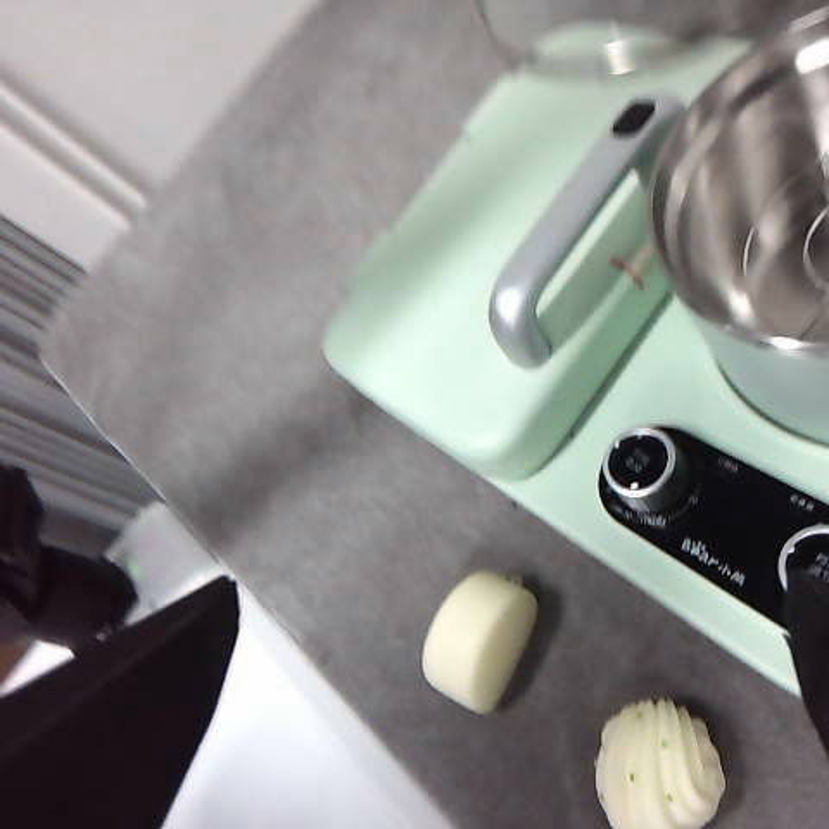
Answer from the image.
end effector lateral offset to the smooth cream roll ... left by 1.6 cm
Gripper-view vertical move to the smooth cream roll ... down
the smooth cream roll depth from viewpoint ... 36.8 cm
